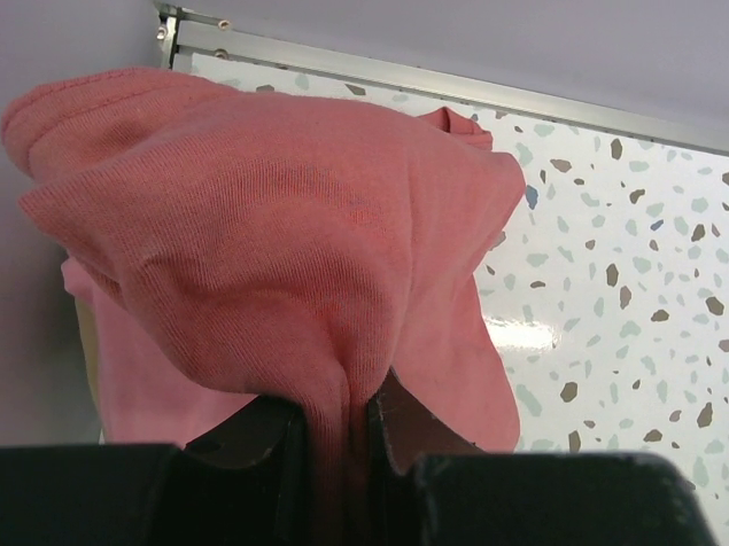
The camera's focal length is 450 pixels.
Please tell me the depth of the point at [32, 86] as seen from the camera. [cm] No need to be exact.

approximately 23 centimetres

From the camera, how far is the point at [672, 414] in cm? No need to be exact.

approximately 39 centimetres

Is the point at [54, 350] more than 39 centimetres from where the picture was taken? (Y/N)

N

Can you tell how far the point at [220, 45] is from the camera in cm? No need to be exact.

approximately 37 centimetres

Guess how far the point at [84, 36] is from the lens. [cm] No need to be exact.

approximately 27 centimetres

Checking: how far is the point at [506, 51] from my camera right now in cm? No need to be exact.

approximately 37 centimetres

